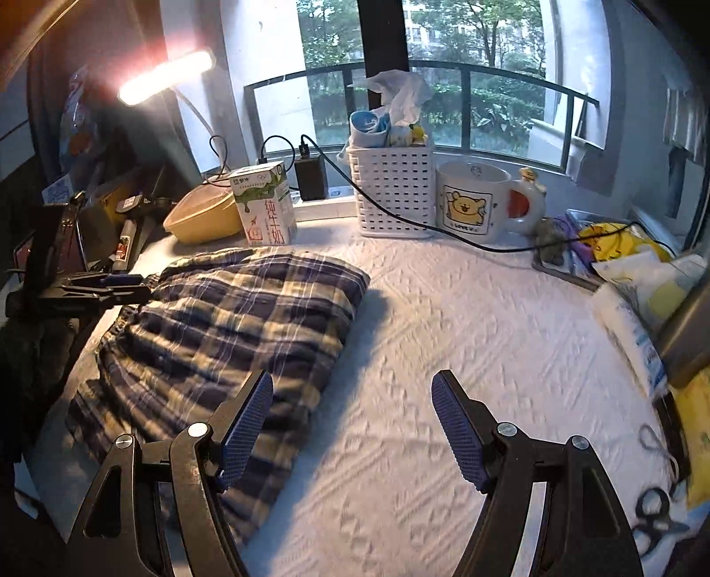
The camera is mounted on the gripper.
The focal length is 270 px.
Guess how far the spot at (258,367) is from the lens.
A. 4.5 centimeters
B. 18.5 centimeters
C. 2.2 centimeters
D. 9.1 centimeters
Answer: B
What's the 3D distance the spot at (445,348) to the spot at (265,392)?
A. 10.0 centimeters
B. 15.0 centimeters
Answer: B
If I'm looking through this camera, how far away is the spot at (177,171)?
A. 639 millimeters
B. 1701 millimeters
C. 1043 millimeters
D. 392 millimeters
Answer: D
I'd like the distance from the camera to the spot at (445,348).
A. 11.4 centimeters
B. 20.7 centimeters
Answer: B
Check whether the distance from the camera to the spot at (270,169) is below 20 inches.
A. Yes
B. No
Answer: A
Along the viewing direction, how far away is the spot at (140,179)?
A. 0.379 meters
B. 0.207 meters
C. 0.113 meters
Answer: A
